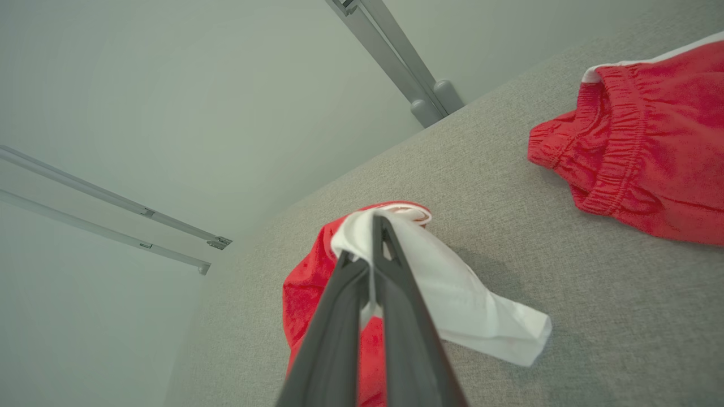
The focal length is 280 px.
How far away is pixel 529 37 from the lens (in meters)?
0.495

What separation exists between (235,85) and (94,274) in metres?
0.735

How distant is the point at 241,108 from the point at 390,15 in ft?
1.242

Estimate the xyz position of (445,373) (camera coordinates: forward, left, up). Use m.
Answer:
(0.052, -0.016, -0.032)

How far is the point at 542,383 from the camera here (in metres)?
0.161

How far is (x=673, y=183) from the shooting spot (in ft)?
0.432

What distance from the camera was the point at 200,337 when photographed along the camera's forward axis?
0.416 metres

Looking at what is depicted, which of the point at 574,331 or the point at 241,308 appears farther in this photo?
the point at 241,308

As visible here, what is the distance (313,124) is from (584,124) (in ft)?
1.879

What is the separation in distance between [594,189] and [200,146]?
2.683 ft

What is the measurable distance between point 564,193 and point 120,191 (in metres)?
1.180

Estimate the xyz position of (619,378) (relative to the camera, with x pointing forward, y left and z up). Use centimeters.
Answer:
(14.2, -13.9, -9.5)

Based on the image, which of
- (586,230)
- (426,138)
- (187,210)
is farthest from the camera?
(187,210)

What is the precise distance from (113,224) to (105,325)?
31.2 centimetres

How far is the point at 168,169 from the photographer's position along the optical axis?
31.99 inches

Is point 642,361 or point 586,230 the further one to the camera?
point 586,230

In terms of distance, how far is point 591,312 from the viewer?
0.162 meters

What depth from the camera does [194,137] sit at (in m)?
0.709

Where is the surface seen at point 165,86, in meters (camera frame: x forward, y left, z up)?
(0.593, 0.427, 0.254)

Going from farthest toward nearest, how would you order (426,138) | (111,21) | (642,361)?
(111,21) > (426,138) > (642,361)

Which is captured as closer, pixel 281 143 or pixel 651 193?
pixel 651 193

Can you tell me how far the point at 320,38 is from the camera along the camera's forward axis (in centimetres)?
51.2

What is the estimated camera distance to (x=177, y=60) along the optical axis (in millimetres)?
548
